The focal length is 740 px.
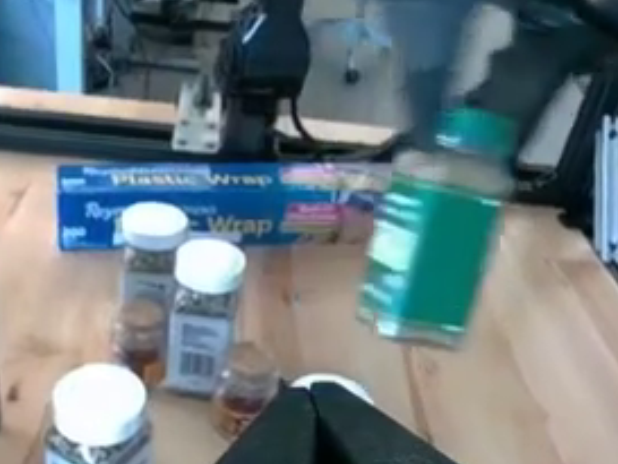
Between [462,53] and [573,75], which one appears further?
[573,75]

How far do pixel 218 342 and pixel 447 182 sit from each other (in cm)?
21.9

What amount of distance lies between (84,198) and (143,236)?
0.537 feet

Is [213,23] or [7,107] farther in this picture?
[213,23]

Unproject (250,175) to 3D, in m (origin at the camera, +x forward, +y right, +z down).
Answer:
(0.672, -0.055, -0.051)

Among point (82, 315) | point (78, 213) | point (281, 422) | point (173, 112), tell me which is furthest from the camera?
point (173, 112)

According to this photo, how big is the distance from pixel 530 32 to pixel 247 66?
0.413m

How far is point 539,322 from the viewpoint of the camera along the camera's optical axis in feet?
2.146

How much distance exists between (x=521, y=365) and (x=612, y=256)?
233 mm

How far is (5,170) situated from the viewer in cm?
73.5

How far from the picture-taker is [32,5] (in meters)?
2.294

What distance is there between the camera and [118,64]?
2962 millimetres

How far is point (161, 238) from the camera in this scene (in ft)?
1.553

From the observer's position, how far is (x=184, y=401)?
49.4 cm

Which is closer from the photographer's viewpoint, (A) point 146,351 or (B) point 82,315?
(A) point 146,351

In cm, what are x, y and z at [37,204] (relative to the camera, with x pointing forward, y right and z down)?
(68.7, -26.3, -2.6)

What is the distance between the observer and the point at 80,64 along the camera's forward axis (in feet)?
7.634

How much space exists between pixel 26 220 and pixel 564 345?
1.599 feet

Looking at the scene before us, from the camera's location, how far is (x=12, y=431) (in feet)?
1.456

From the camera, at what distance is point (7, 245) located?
24.40 inches

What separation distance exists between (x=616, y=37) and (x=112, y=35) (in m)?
2.672

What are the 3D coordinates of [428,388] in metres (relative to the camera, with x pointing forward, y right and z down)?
(0.553, 0.088, 0.117)

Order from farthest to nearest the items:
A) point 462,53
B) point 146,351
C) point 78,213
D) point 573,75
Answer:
point 78,213, point 146,351, point 573,75, point 462,53
